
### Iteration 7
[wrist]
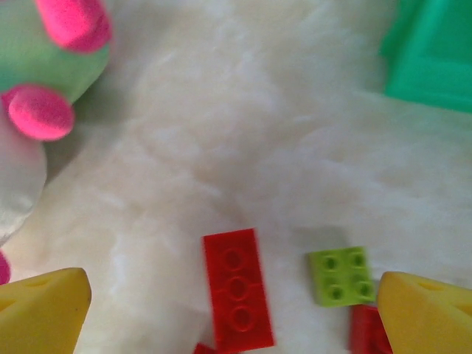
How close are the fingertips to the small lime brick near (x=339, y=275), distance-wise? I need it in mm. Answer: 97 mm
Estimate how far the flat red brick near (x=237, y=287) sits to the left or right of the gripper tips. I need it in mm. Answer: 3 mm right
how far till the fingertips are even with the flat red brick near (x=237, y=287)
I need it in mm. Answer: 52 mm

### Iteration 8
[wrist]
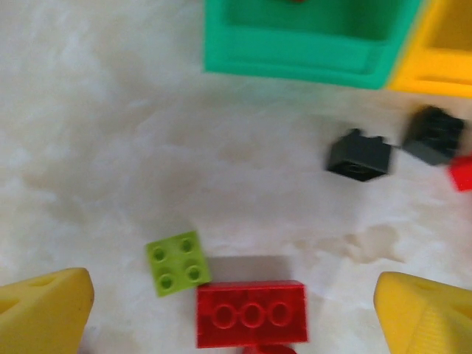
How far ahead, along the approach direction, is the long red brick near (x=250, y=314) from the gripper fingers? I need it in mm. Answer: 46 mm

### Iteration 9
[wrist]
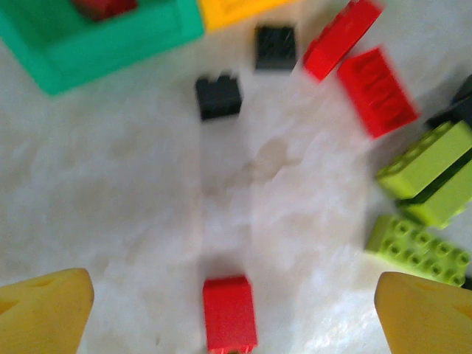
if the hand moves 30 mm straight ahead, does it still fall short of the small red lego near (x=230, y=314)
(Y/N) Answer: Y

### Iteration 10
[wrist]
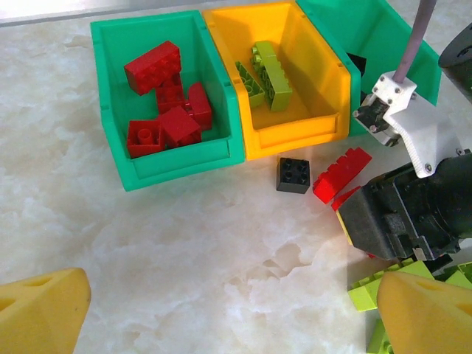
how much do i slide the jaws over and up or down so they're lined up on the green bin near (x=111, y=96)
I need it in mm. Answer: 111 mm left, then 24 mm up
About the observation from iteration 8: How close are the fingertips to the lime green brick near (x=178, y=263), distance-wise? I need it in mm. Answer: 82 mm
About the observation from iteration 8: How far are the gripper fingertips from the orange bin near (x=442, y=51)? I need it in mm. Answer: 190 mm
